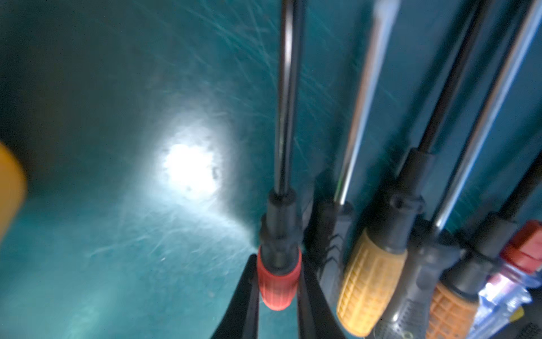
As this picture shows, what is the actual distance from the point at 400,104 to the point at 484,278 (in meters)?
0.089

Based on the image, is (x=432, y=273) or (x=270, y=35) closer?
(x=270, y=35)

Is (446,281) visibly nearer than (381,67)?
No

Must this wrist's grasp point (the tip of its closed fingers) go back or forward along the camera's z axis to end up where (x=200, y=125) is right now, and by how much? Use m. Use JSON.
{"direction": "back", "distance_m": 0.020}

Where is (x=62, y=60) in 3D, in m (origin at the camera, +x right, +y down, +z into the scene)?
(-0.071, -0.033, 0.065)

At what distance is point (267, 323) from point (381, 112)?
0.138m

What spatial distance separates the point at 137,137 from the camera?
0.076 meters

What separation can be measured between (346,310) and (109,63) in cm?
14.2

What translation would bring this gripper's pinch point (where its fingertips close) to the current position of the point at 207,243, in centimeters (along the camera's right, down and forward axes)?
(-3.3, -1.2, 0.6)

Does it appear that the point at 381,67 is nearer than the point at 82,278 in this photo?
Yes

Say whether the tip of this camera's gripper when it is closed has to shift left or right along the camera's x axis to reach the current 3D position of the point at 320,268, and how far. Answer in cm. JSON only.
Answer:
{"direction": "right", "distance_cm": 2.3}

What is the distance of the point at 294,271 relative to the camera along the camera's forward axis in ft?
0.247

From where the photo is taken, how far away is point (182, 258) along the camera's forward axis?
104 millimetres

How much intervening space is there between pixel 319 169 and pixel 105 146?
90 millimetres

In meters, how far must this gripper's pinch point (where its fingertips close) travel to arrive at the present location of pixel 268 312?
0.047

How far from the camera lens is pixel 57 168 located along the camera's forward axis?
0.262ft

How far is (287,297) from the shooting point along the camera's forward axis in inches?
2.67

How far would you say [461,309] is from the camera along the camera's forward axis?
0.093 metres

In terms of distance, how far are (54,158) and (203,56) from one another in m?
0.074

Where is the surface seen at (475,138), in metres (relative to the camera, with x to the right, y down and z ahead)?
(0.081, -0.010, 0.074)

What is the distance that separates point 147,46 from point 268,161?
5.7cm

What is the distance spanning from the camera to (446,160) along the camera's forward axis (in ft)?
0.279

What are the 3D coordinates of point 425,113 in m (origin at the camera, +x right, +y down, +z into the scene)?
(0.063, -0.019, 0.076)

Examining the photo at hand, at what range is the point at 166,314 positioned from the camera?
12.3 centimetres

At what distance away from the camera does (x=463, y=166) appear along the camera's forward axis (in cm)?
7.8
